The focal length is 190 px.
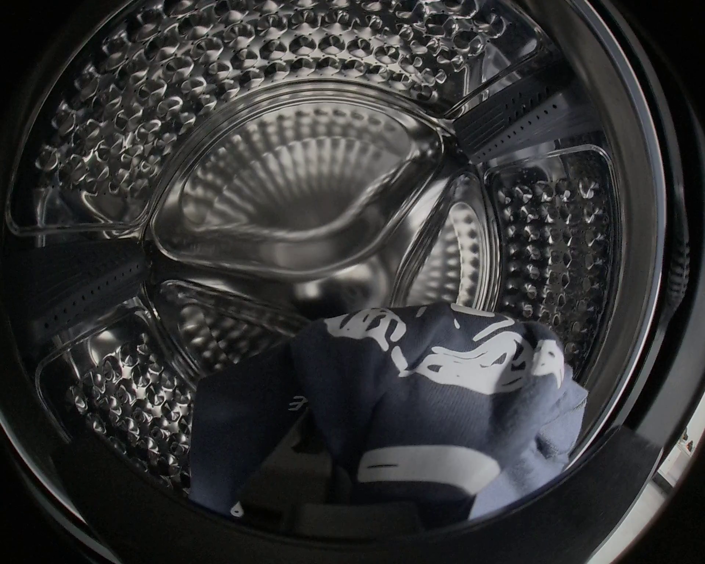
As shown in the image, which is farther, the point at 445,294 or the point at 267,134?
the point at 445,294

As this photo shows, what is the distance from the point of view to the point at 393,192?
201 millimetres

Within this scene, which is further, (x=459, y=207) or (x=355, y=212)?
(x=459, y=207)

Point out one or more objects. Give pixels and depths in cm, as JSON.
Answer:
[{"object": "drum", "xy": [295, 184], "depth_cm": 18.6}]

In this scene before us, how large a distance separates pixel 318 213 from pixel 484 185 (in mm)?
240

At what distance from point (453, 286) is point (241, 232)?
289mm

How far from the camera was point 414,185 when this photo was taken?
204 mm

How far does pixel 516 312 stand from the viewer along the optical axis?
0.224m

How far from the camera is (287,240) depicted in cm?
18.7

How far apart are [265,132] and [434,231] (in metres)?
0.235

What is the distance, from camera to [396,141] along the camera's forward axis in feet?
0.649

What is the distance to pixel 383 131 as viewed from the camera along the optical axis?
19.4 cm

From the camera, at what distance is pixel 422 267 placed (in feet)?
0.748

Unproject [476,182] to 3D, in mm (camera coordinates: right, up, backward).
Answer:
(178, 141, -223)

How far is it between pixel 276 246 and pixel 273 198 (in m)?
0.052

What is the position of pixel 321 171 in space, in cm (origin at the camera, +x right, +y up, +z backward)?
(-3.4, 12.1, -19.1)

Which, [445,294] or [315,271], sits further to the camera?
[445,294]

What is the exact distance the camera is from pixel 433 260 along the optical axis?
9.49 inches
